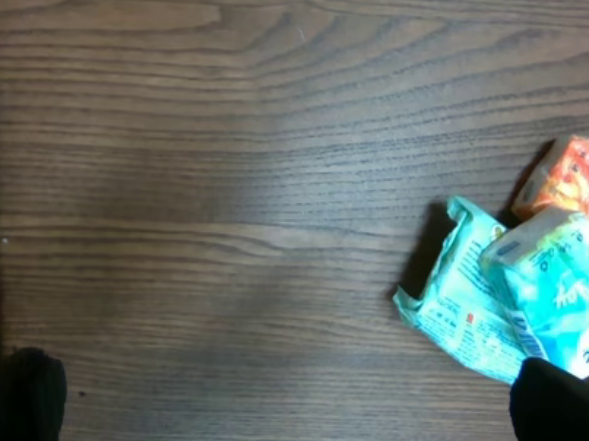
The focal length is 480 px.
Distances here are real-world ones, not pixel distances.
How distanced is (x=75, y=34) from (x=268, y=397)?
0.23m

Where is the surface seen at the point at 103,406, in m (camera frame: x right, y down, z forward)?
(-0.107, 0.104, 0.265)

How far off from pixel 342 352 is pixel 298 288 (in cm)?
4.5

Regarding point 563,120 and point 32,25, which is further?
point 563,120

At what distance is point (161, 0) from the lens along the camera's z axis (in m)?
0.26

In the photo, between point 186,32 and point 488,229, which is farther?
point 186,32

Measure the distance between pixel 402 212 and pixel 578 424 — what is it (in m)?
0.20

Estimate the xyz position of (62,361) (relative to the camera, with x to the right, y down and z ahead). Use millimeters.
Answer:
(-130, 79, 263)

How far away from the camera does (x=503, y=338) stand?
9.59 inches

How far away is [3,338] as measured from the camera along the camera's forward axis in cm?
26.0

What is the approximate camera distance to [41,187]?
0.26 metres

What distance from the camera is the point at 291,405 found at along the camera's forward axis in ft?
0.89

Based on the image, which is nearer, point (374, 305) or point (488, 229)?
point (488, 229)

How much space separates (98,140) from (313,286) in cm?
14.5

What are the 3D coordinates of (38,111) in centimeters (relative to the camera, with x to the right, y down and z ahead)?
(-14.2, -6.1, 25.8)

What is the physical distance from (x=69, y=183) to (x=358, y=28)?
0.606 feet

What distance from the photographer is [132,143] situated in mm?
262

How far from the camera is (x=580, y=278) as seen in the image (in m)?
0.22

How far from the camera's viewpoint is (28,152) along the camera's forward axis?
258mm

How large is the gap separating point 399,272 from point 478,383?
8.0 cm

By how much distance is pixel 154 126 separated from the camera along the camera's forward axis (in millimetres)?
262
